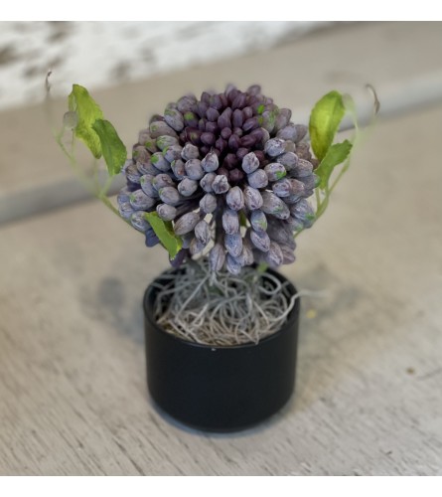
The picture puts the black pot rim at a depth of 69 centimetres.
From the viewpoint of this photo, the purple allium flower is 65 centimetres away.
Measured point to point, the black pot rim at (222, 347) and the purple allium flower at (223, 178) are 9 centimetres apart.
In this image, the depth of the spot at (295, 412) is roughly 75 centimetres.
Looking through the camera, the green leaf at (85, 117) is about 69 centimetres away.
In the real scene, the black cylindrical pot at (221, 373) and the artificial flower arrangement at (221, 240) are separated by 7 centimetres, point to point.
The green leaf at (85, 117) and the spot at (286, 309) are 15 centimetres apart.
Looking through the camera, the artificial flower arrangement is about 68 centimetres away.
